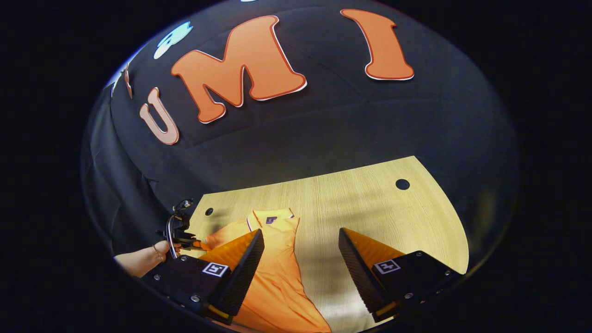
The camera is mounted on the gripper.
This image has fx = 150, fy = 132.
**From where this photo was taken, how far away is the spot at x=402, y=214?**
337 mm.

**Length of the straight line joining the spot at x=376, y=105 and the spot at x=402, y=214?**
364 mm.

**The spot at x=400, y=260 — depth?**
61 mm.

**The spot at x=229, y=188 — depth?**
700 mm.

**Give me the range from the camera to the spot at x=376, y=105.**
336 mm.

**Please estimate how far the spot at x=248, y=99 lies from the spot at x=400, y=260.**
454 mm.

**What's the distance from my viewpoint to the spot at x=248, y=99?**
351 mm.

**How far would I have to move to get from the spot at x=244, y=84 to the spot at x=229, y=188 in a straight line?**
564 mm.

